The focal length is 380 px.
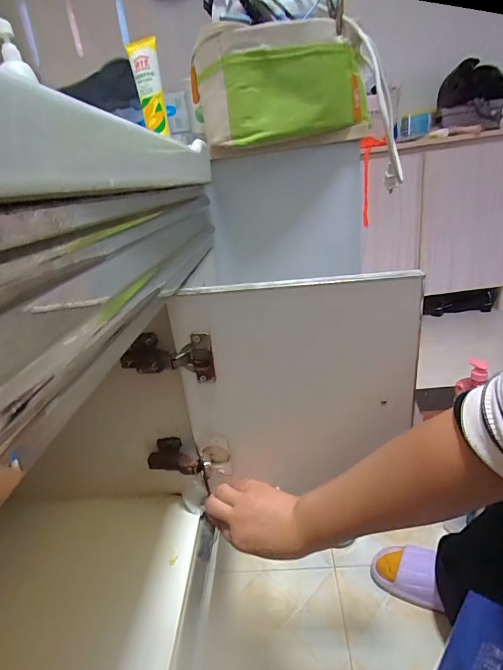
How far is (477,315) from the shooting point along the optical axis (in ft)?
5.94

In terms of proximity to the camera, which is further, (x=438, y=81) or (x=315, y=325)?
(x=438, y=81)

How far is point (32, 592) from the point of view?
42.9 cm

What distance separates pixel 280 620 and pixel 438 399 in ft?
2.74

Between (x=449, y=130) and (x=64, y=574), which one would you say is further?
(x=449, y=130)

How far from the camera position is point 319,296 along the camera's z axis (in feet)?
1.24

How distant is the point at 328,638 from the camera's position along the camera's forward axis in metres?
0.65

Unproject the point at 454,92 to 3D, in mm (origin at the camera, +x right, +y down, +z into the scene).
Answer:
(893, -1069, 1682)

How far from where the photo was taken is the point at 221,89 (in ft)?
1.76

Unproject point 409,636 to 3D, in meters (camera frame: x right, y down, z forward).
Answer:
(0.266, 0.508, 0.644)

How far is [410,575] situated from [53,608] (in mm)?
576

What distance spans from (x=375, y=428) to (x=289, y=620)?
0.46m

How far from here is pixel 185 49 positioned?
795mm

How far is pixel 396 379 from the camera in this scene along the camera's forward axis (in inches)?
17.22

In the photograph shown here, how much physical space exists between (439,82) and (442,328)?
1.05 metres

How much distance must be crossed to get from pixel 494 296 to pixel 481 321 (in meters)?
0.18

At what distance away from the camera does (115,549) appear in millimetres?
479

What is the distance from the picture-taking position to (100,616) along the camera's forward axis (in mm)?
434

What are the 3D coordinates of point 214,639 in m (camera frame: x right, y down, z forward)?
(-0.062, 0.513, 0.644)

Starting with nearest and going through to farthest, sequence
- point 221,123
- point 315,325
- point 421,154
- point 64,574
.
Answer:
point 315,325, point 64,574, point 221,123, point 421,154

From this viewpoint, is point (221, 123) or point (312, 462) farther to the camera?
point (221, 123)

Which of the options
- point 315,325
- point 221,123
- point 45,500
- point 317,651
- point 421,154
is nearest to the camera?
point 315,325

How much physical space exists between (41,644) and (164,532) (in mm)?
158
